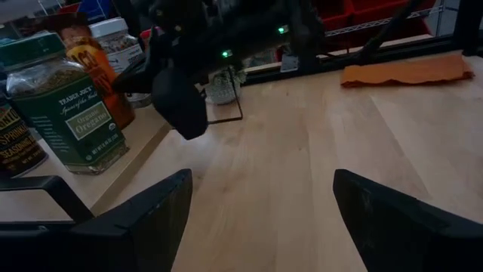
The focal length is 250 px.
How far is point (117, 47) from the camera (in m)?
0.29
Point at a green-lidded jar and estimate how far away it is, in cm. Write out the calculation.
Location: (50, 90)
Endpoints: (33, 123), (90, 79)
Apparent size = sqrt((90 - 33)^2 + (123 - 79)^2) = 72 px
Real size: about 5.3 cm
Distance = focal length * real size / apparent size = 250 * 5.3 / 72 = 18.4 cm
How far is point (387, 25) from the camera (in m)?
0.60
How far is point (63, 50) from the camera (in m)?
0.18
